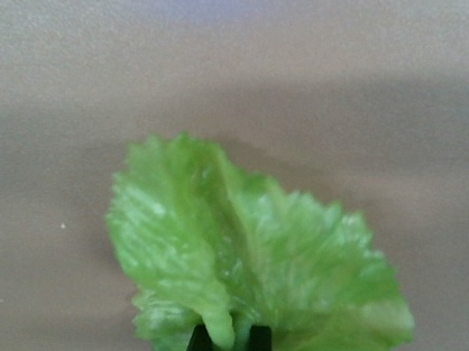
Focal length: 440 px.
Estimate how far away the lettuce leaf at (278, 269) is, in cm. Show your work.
Physical size ≈ 9.9 cm
Edges: (112, 242), (399, 289)
Size in the image = √((399 − 112)² + (289 − 242)²) = 291 px
Depth = focal length × physical size ÷ size in the image = 440 × 9.9 ÷ 291 = 15.0 cm
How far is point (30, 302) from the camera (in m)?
0.158
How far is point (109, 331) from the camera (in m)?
0.163
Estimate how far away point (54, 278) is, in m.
0.155
